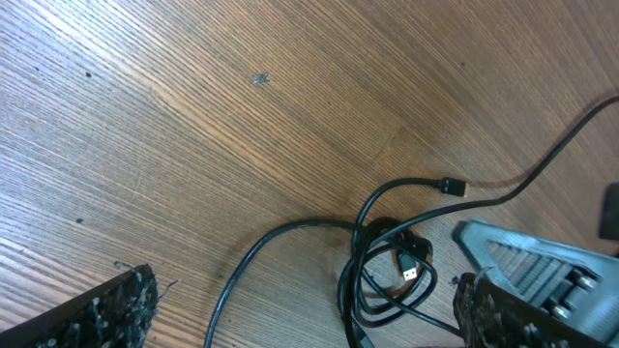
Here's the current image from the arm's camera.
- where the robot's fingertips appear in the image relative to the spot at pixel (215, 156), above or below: below
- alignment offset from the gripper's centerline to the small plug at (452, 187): right by 12.9 cm / down by 6.3 cm
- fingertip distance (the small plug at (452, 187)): 23.1 cm
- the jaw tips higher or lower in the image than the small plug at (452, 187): lower
